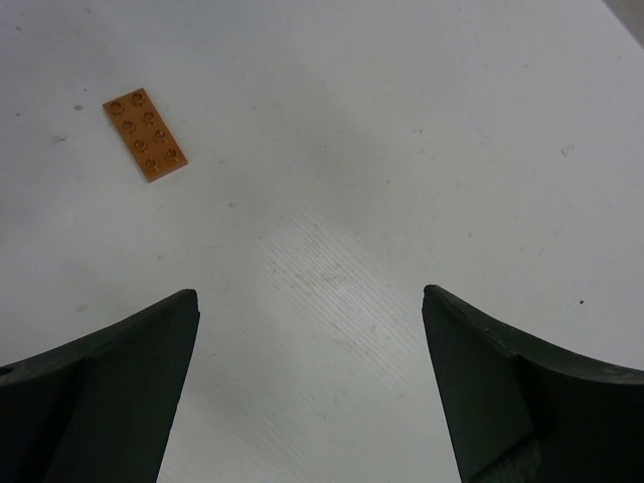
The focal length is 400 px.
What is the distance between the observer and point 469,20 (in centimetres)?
38.2

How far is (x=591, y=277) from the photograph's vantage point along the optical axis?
370 mm

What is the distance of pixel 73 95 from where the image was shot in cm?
28.4

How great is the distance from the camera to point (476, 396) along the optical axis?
0.096m

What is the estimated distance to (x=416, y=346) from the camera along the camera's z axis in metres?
0.318

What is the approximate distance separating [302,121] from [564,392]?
0.970 feet

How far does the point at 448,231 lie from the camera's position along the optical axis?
0.341m

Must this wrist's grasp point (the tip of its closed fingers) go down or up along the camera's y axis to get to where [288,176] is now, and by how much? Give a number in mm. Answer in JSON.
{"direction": "up", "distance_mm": 73}

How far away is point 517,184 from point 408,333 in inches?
6.92

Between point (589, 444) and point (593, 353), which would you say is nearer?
point (589, 444)

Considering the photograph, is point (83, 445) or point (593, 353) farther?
point (593, 353)

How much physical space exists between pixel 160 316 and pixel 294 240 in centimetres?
19.5

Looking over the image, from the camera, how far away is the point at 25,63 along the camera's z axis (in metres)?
0.280

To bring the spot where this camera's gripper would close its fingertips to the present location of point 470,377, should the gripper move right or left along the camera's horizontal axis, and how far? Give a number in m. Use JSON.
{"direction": "right", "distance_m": 0.042}

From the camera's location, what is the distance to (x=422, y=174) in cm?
34.3

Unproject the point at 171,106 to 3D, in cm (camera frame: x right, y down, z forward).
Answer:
(-11.6, -10.5, 30.0)

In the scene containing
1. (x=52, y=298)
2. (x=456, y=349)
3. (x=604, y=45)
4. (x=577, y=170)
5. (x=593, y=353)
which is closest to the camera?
(x=456, y=349)

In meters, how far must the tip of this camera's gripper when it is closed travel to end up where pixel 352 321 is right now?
0.167

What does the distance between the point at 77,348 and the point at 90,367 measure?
0.46 inches

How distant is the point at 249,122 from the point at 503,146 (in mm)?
233

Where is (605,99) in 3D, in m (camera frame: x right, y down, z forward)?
(0.293, -0.151, 0.410)

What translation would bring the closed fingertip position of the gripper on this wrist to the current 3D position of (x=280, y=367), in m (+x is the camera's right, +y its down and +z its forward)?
(-0.027, 0.071, 0.141)

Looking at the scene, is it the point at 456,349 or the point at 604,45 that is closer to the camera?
the point at 456,349

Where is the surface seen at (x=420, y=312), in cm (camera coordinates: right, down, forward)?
(7.8, 5.5, 32.3)

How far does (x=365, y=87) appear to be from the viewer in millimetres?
343

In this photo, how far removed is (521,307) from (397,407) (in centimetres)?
14.2

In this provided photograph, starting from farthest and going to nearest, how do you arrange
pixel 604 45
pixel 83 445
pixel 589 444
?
pixel 604 45 → pixel 83 445 → pixel 589 444
